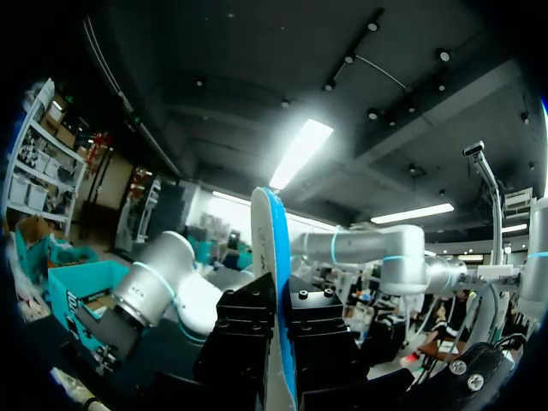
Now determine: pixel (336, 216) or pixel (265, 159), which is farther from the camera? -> pixel (336, 216)
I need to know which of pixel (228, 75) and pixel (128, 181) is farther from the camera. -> pixel (128, 181)
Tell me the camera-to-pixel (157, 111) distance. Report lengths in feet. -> 7.5
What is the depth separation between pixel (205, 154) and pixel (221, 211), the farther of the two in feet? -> 3.0
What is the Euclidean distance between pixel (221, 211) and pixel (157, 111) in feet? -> 9.8
